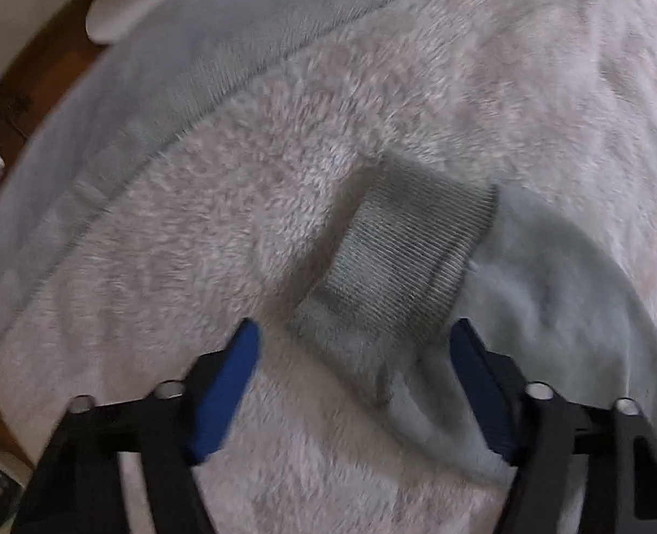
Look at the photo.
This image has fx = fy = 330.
Which is closer to where the photo was taken from, pixel (489,290) or pixel (210,89)? Reply in plain English.
The nearer one is pixel (489,290).
Distance of pixel (281,461) from the lens, in millimeters? Reply in plain English.
Around 133mm.
Give the 3D distance separating pixel (363,362) and pixel (269,386). I need it in millimeters. Reply in plain English.
My estimate is 42mm.
Depth reading at pixel (363,362), in millimeters? Reply in plain English.
That's 123mm.
